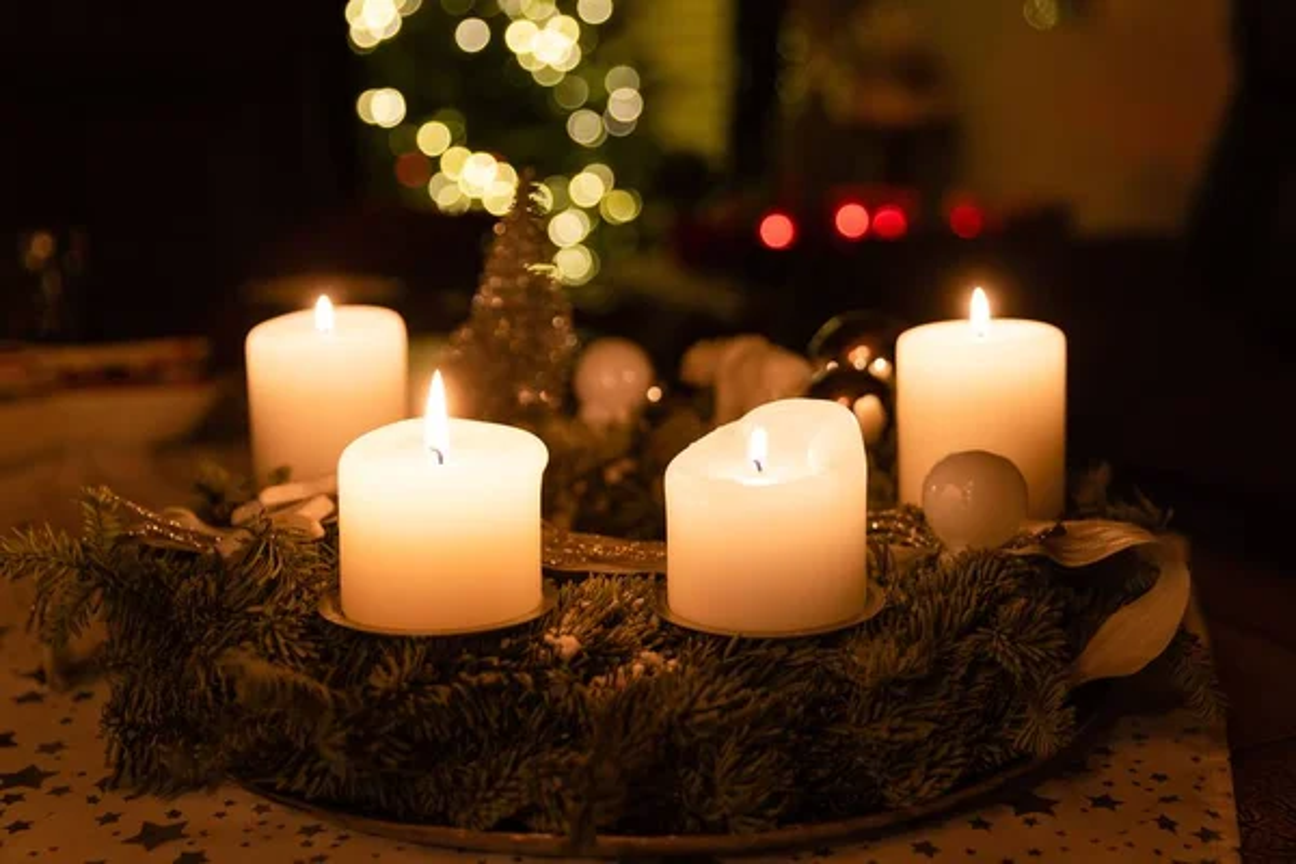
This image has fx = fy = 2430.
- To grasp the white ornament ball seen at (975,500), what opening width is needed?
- 37 mm
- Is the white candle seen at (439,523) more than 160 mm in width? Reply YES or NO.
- NO
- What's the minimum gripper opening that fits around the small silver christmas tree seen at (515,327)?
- 52 mm
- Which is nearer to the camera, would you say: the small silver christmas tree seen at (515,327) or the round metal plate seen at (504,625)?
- The round metal plate
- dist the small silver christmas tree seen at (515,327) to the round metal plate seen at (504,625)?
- 344 mm
